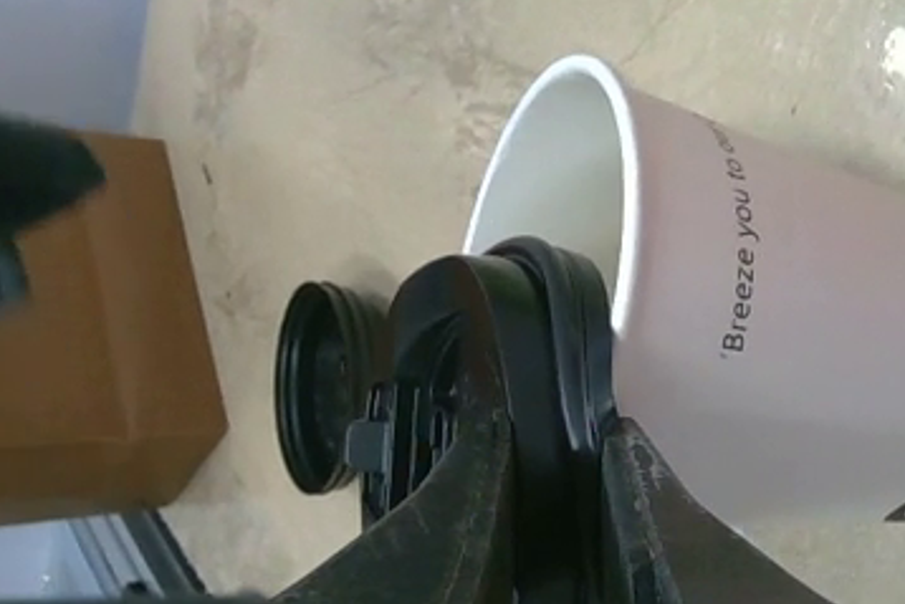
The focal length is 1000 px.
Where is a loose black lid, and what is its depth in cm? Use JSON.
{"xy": [319, 390], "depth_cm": 45.3}
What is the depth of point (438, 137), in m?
0.405
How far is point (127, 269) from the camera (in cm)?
57.8
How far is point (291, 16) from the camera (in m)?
0.506
